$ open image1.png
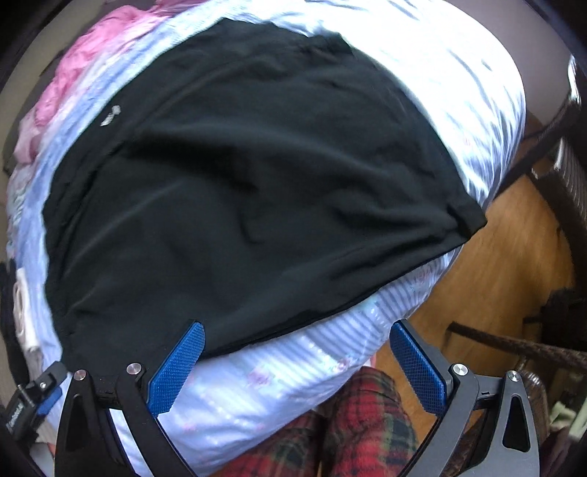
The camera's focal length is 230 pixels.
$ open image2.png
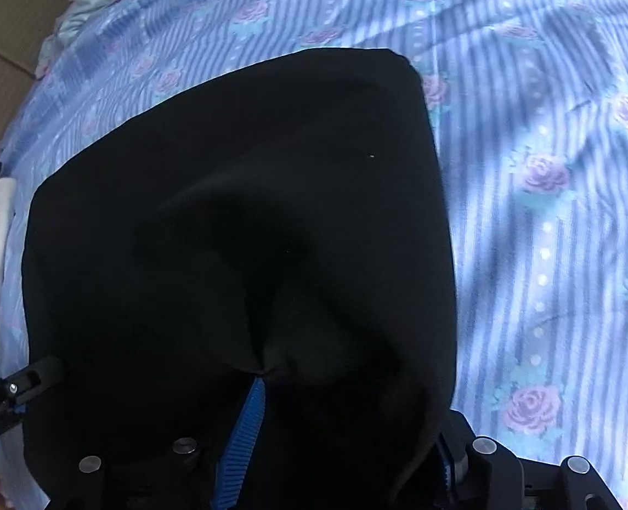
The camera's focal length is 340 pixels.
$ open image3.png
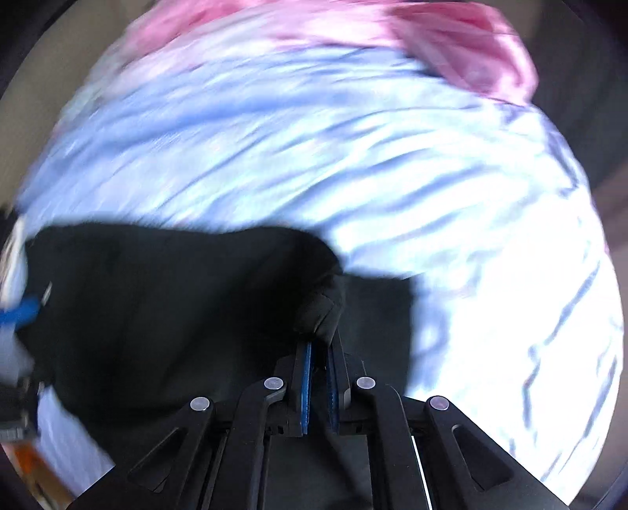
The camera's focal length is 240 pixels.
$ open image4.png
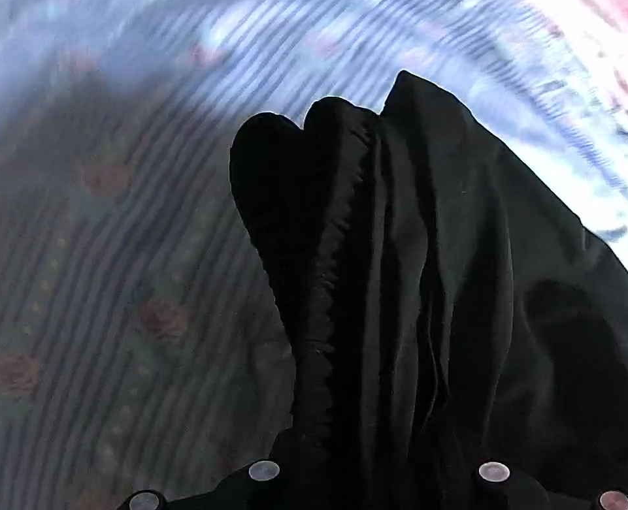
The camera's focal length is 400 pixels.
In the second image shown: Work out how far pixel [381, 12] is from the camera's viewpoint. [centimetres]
It's roughly 14.8 centimetres from the lens.
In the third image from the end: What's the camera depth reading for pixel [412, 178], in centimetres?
Pixel [412, 178] sits about 10.9 centimetres away.
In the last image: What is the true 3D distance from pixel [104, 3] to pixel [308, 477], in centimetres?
Best guess: 24.6 centimetres.
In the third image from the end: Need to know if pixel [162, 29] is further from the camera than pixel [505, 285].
yes
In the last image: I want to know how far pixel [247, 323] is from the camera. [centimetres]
Looks like 16.9 centimetres.
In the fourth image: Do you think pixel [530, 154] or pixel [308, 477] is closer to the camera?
Pixel [308, 477], by the look of it.
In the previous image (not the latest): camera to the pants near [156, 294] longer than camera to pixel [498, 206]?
no
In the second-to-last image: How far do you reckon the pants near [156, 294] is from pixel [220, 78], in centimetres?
That's roughly 32.5 centimetres.
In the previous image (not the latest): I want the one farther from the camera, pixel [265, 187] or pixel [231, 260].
Pixel [265, 187] is the farther one.
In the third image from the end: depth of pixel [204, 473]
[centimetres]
Maybe 6.7 centimetres.
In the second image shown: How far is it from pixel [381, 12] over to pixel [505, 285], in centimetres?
The distance is about 15.4 centimetres.
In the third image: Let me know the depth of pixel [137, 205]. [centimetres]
I'd estimate 20.4 centimetres.
